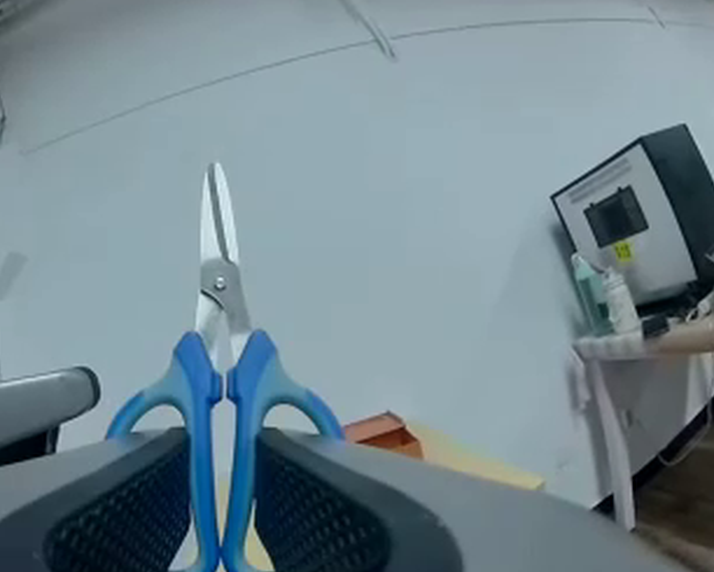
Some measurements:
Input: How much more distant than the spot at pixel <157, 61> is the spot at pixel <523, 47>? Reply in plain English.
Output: Something like 0.46m.
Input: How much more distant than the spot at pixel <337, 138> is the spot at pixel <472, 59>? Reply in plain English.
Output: Something like 0.25m.
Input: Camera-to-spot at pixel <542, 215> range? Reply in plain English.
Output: I'd say 1.42m.
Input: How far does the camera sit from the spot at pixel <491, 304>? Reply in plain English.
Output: It's about 1.29m away.
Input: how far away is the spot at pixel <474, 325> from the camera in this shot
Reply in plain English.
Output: It's 1.26m away.
